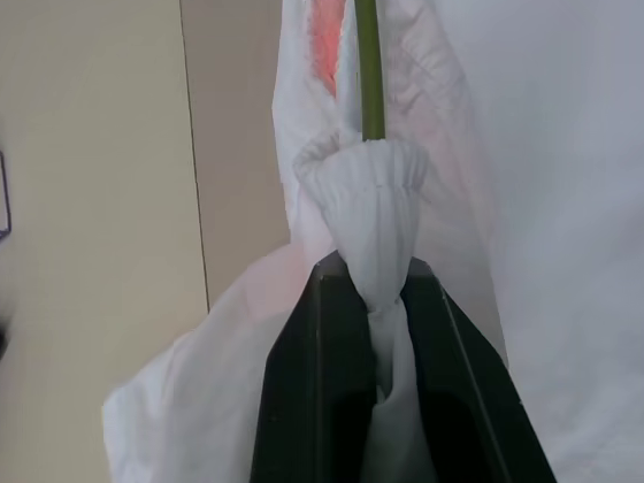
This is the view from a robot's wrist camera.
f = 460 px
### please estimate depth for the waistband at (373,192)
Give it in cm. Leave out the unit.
7

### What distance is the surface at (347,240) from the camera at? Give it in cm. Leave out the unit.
7

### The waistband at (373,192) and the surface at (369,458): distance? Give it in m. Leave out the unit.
0.04

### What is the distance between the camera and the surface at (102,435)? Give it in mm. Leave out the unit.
279

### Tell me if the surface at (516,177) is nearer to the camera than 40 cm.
Yes

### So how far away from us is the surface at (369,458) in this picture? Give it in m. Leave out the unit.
0.06

